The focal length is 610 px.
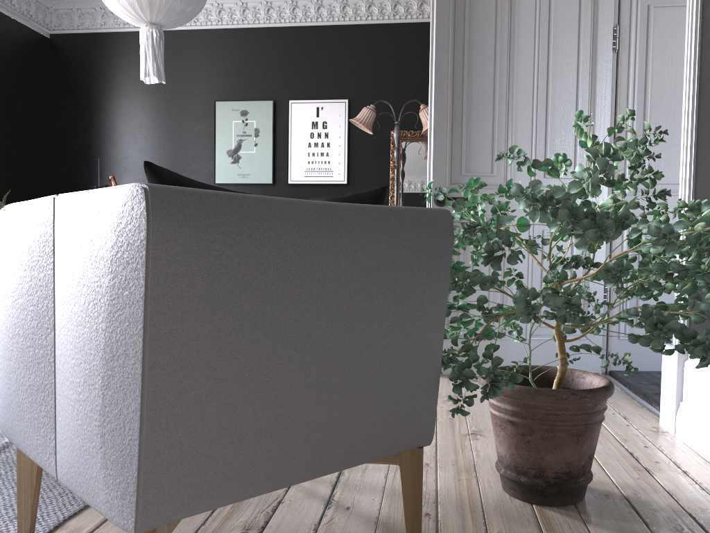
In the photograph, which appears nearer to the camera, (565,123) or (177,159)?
(565,123)

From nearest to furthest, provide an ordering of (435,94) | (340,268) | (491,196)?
1. (340,268)
2. (491,196)
3. (435,94)

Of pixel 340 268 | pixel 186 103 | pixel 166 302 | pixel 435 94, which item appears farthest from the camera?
pixel 186 103

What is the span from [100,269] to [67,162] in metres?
8.26

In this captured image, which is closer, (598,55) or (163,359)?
(163,359)

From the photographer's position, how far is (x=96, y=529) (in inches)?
60.8

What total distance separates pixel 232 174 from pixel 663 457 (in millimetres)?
6698

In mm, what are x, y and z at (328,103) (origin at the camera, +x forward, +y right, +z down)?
(7763, -328, -2209)

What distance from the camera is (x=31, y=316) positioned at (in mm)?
1221

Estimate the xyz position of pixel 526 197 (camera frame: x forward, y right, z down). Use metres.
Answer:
(1.21, 0.34, -0.16)

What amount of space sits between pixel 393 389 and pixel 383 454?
0.50ft

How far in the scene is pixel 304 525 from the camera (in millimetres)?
1580

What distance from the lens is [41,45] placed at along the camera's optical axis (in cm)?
810

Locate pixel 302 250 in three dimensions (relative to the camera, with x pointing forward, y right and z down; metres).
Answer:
(1.07, -0.09, -0.05)

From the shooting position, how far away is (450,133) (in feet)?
11.2

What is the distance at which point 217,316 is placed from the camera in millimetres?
973

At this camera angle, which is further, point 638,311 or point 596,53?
point 596,53

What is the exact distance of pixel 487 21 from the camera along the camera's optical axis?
3.42m

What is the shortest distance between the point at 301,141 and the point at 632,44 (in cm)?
488

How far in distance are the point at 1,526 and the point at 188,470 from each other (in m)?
0.87

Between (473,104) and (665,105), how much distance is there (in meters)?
1.15

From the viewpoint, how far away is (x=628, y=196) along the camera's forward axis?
3.57 m

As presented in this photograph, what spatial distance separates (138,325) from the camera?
93 cm
